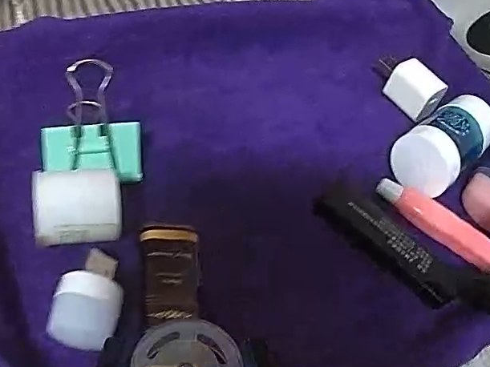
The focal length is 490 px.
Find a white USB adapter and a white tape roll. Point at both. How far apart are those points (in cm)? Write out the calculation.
White USB adapter: pixel (83, 304), depth ~ 16.1 cm
White tape roll: pixel (77, 207), depth ~ 17.6 cm
Offset in the image plane ~ 3.3 cm
Depth offset = 17.6 - 16.1 = 1.5 cm
Total distance = sqrt(offset in the image plane**2 + depth offset**2) = sqrt(3.3**2 + 1.5**2) = 3.6 cm
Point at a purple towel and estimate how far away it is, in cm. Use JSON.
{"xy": [240, 71], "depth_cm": 26.4}
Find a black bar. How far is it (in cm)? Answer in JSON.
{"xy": [383, 240], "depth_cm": 20.7}
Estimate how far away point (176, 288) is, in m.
0.18
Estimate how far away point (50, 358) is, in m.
0.17
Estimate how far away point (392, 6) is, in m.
0.29
